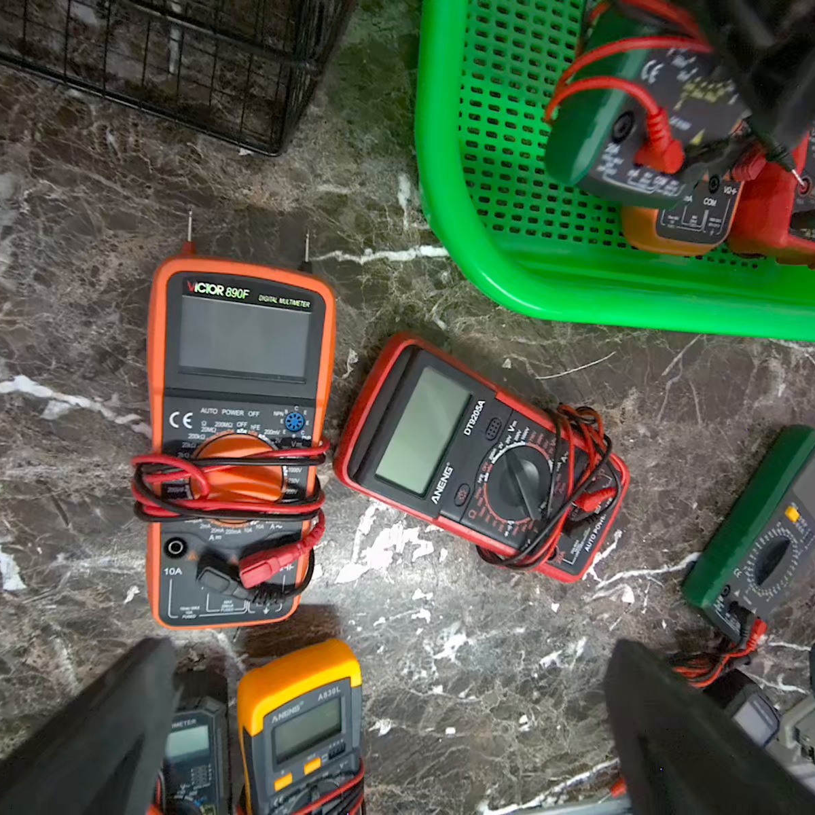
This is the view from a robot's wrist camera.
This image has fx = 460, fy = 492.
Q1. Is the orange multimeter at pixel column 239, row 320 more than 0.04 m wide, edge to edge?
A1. yep

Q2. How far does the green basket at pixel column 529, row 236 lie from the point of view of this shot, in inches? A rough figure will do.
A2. I'd say 11 in.

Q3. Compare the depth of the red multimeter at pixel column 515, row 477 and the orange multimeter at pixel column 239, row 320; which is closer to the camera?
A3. That would be the orange multimeter.

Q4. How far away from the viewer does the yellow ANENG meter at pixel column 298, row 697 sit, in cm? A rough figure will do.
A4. The depth is 25 cm.

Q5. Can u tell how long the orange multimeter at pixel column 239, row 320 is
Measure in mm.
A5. Somewhere around 166 mm.

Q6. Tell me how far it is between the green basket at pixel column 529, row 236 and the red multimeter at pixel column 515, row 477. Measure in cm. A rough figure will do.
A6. About 14 cm, straight-line.

